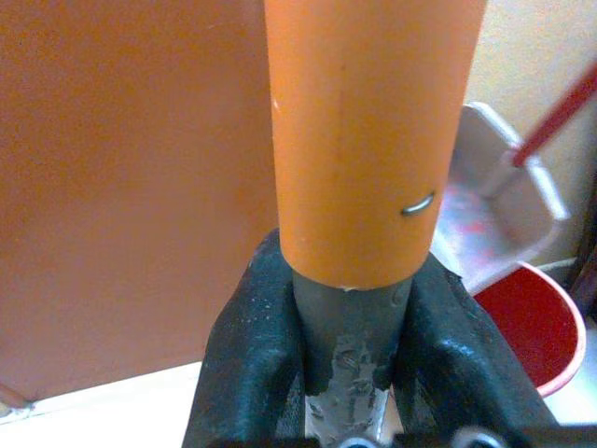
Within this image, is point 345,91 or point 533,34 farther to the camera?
point 533,34

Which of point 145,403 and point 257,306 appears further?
point 145,403

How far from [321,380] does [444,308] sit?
0.028 m

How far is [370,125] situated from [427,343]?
0.036 meters

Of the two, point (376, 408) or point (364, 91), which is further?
point (376, 408)

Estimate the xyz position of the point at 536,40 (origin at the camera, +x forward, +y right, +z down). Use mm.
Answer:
(548, 341, -265)

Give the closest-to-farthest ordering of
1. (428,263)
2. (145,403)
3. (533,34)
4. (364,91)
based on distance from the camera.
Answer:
1. (364,91)
2. (428,263)
3. (533,34)
4. (145,403)

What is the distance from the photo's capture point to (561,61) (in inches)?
22.58

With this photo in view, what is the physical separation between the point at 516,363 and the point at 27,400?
3.708ft

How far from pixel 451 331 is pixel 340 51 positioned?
4.6 cm

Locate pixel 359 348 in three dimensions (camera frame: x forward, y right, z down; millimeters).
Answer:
(66, 10, 22)

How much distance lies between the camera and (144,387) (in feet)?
2.880

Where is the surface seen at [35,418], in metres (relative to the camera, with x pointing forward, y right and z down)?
(0.859, -0.602, 0.442)

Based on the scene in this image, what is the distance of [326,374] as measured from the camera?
0.237 ft

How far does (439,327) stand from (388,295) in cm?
1.0

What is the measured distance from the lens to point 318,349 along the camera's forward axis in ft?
0.227

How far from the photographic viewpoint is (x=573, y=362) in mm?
490

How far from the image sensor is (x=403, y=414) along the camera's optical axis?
72 mm

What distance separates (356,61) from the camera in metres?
0.051

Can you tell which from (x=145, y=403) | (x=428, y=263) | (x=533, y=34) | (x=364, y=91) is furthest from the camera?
(x=145, y=403)

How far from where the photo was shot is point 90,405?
86.3 cm

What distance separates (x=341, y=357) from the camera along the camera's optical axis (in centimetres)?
6.8
